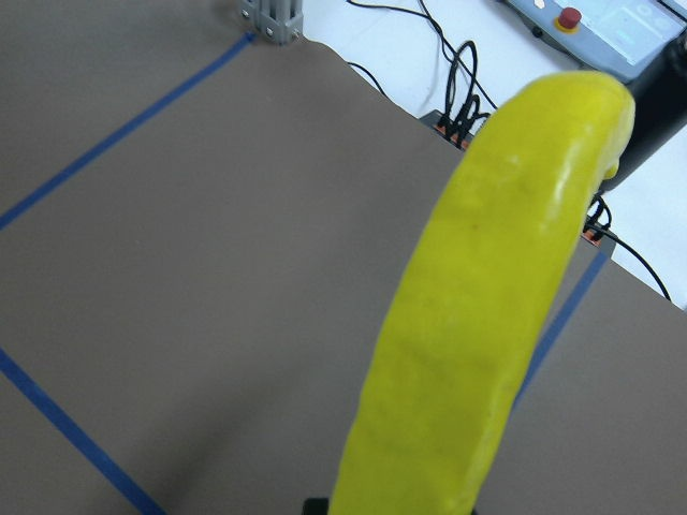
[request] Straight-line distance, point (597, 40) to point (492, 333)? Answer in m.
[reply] 0.787 m
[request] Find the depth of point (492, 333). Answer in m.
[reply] 0.116 m
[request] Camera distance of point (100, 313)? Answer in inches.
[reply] 15.0 in
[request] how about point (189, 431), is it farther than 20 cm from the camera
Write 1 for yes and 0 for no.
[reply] 1
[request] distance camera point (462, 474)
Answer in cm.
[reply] 12.2 cm
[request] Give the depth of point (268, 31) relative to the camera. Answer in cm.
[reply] 52.8 cm
